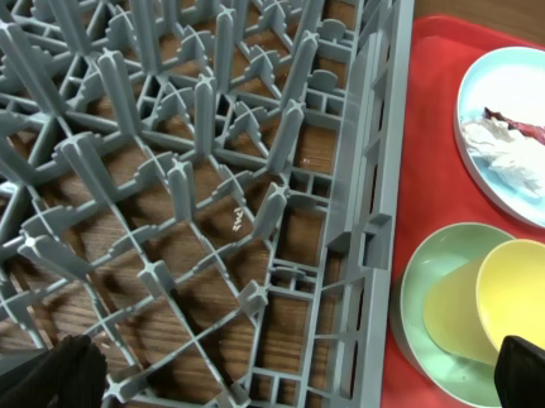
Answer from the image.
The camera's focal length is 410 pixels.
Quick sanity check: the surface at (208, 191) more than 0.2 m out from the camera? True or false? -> true
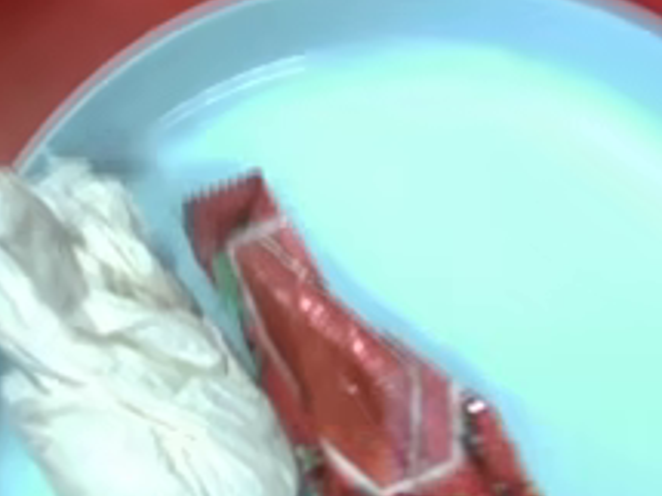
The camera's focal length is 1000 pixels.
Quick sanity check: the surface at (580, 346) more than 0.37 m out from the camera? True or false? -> false
